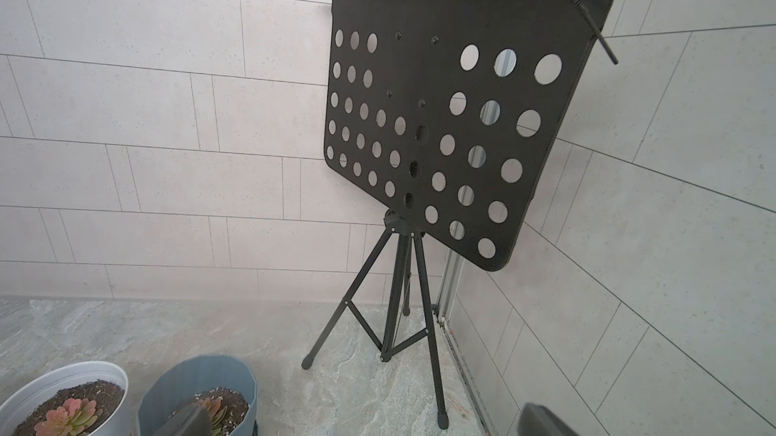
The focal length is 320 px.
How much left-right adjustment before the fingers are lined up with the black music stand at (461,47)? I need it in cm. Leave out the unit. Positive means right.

10

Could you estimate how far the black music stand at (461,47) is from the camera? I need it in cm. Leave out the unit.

35

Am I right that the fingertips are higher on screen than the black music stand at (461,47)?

no

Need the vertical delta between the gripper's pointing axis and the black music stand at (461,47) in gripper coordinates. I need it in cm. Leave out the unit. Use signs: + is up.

10

